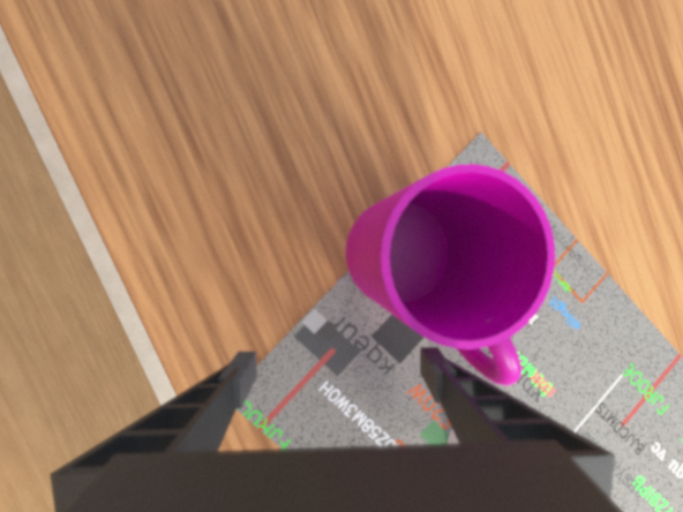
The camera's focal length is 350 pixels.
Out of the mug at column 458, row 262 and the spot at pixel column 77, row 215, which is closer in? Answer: the mug at column 458, row 262
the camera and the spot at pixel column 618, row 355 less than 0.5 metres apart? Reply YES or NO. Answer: YES
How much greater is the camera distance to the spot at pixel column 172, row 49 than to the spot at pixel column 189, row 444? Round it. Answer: 0.11 metres
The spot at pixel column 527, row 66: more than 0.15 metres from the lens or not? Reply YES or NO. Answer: YES
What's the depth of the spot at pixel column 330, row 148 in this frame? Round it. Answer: 0.21 metres
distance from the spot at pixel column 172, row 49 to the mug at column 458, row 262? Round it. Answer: 0.20 metres
